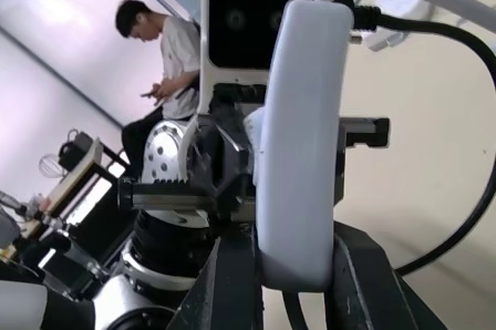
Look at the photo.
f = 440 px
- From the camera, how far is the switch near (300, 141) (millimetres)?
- about 80 millimetres
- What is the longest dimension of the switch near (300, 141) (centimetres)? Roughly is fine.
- about 6 centimetres
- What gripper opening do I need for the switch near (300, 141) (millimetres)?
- about 14 millimetres
